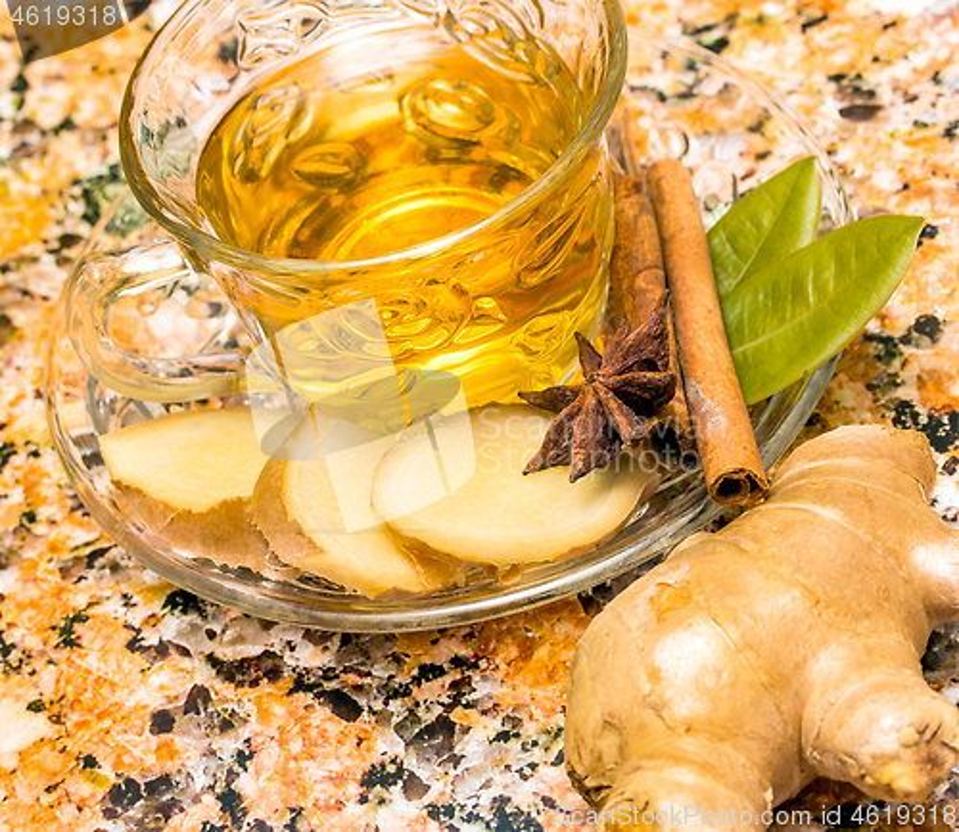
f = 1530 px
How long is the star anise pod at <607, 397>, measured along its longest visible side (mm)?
32 mm

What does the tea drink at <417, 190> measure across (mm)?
75 mm

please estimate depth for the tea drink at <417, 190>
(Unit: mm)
282 mm

